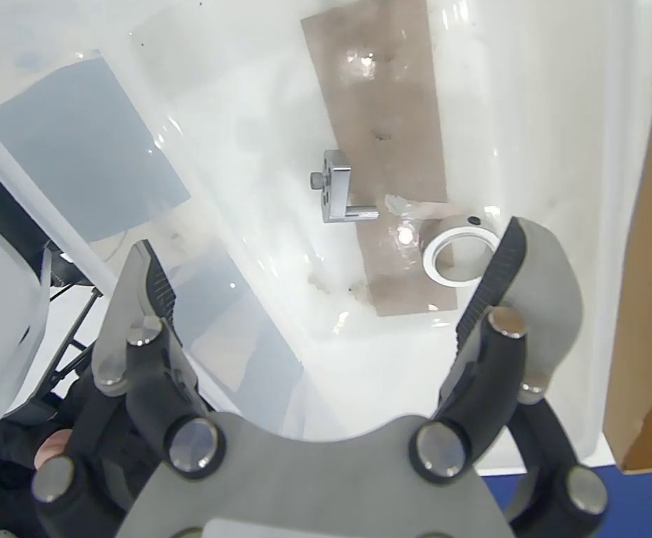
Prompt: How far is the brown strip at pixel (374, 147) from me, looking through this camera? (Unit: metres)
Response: 0.183

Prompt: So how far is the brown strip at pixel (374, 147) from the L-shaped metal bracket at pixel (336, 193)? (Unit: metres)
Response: 0.034

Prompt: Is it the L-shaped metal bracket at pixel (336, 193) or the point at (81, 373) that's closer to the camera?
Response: L-shaped metal bracket at pixel (336, 193)

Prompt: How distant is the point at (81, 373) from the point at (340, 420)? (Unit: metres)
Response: 0.809

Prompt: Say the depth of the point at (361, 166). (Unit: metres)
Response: 0.191

